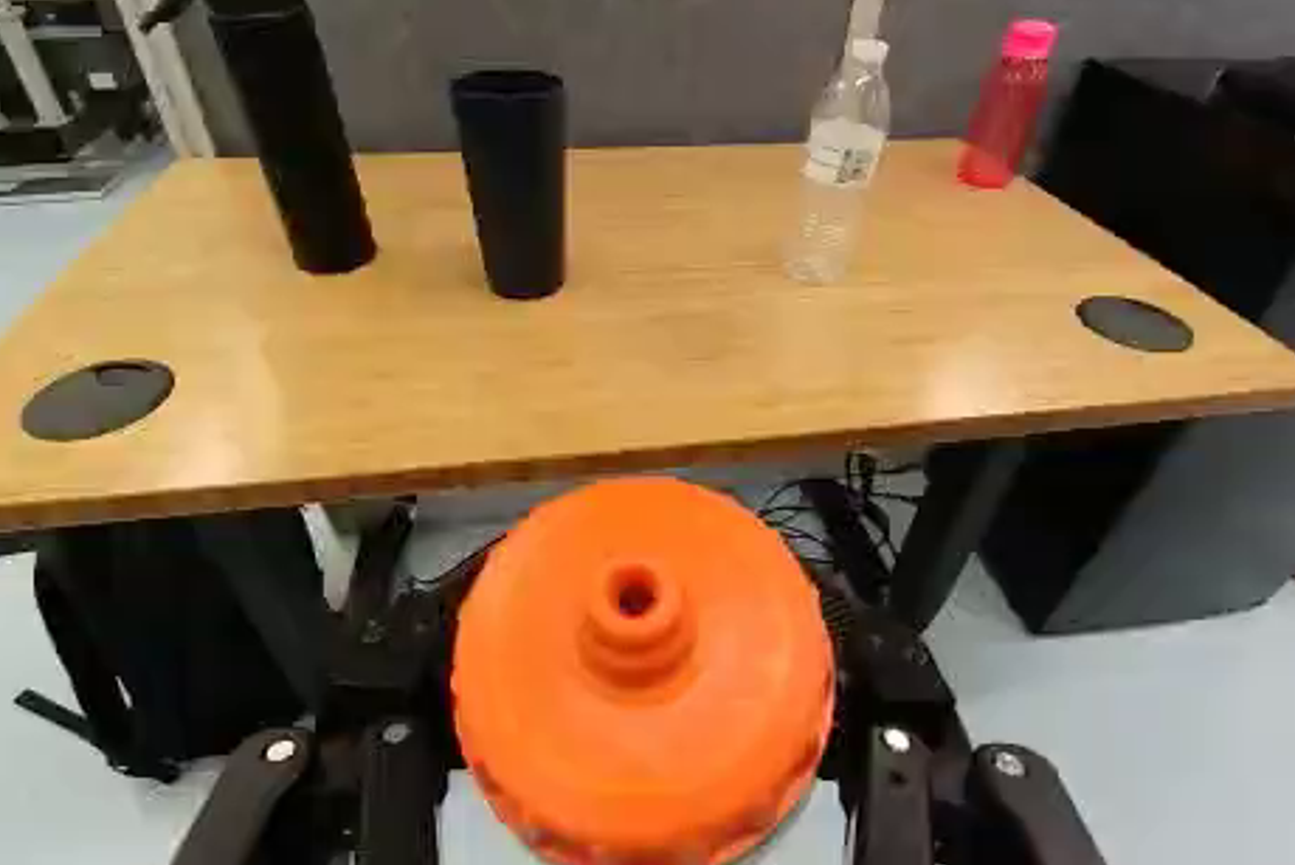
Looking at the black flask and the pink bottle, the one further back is the pink bottle.
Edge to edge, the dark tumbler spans 76 mm.
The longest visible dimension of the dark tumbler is 184 mm.
